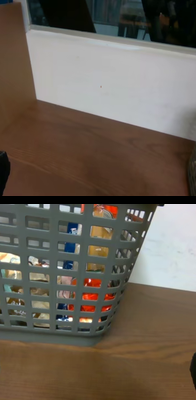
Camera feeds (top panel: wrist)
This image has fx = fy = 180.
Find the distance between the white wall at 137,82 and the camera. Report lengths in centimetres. 71.5
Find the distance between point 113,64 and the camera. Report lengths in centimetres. 70.9
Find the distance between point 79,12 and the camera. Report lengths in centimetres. 70.3
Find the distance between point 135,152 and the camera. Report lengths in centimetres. 71.6
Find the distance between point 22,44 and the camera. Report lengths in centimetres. 75.5
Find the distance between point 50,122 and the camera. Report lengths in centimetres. 82.4
